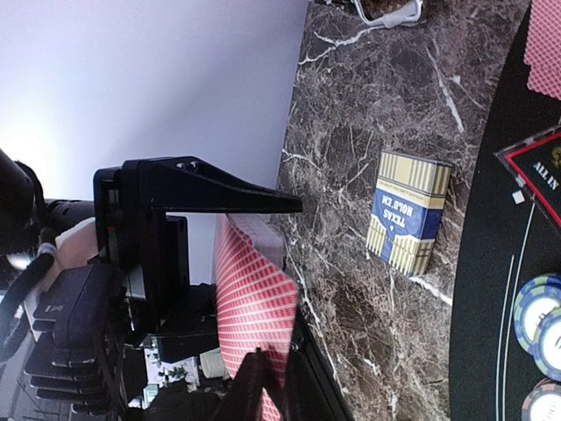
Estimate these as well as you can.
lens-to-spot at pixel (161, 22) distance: 43 centimetres
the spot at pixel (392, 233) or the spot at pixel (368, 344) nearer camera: the spot at pixel (392, 233)
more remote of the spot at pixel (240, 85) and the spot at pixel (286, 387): the spot at pixel (240, 85)
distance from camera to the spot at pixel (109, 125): 48 centimetres
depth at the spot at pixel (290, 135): 51 centimetres
